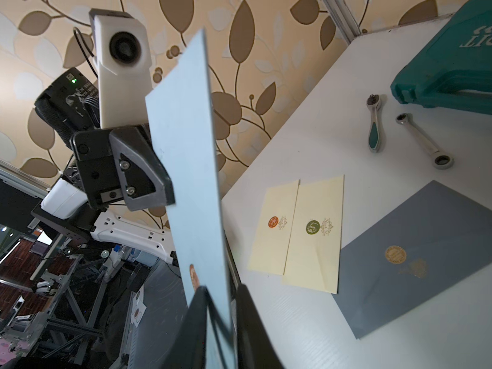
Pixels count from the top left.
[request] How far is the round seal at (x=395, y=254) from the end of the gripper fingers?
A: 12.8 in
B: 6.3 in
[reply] A
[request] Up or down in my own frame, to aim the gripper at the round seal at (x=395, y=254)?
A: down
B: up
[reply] A
